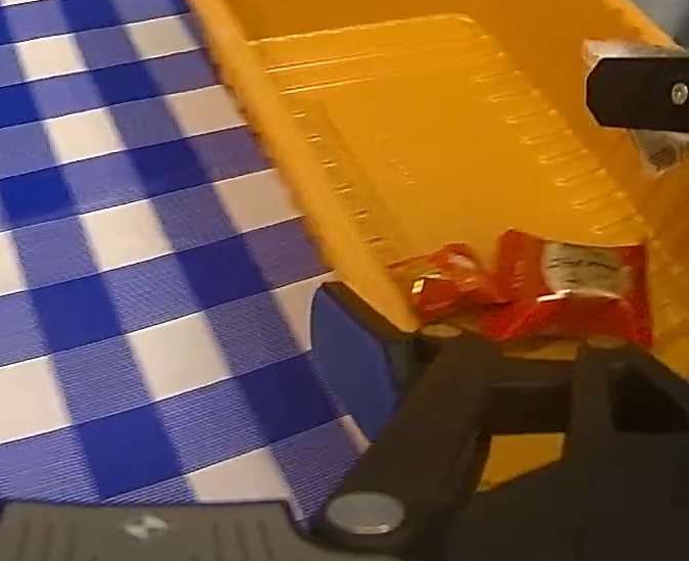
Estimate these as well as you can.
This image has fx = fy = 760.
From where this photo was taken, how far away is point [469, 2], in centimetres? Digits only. 40.4
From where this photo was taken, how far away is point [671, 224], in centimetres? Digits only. 33.3
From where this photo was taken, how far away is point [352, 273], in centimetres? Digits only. 21.0
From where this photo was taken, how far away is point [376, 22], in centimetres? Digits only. 38.5
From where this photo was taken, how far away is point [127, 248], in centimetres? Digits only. 27.1
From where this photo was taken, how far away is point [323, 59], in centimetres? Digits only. 35.8
